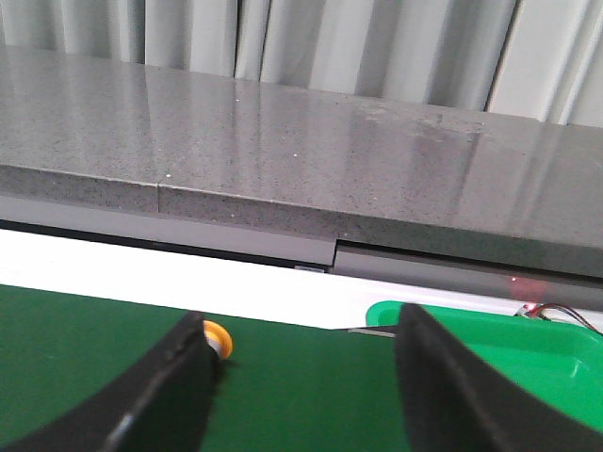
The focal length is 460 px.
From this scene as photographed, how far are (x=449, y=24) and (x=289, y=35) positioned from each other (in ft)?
1.16

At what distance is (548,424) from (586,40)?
3.782 ft

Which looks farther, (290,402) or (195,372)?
(290,402)

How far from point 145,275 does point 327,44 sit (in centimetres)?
76.1

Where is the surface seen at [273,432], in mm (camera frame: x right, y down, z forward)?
(-16, 143, 306)

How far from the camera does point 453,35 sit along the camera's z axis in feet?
3.41

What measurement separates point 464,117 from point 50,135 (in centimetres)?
81.8

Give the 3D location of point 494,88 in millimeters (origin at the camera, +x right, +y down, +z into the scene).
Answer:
(450, -290, 1074)

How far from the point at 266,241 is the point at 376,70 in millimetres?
688

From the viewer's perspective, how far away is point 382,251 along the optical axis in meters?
0.59

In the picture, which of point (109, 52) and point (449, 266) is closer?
point (449, 266)

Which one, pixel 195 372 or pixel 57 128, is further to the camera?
pixel 57 128

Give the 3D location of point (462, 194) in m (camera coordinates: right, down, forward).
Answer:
(0.225, -0.028, 0.639)

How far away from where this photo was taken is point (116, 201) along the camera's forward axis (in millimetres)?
564

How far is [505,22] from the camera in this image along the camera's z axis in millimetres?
1008

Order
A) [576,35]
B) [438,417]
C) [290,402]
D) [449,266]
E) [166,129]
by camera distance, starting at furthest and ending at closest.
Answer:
1. [576,35]
2. [166,129]
3. [449,266]
4. [290,402]
5. [438,417]

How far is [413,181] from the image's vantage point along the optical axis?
0.66 meters

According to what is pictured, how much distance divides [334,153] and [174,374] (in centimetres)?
65.8

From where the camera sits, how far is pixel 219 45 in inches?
42.46

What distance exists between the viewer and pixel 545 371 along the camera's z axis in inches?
18.89

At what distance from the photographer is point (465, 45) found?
105.6 centimetres

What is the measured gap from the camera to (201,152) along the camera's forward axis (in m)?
0.66

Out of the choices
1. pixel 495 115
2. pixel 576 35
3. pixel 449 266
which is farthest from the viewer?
pixel 495 115
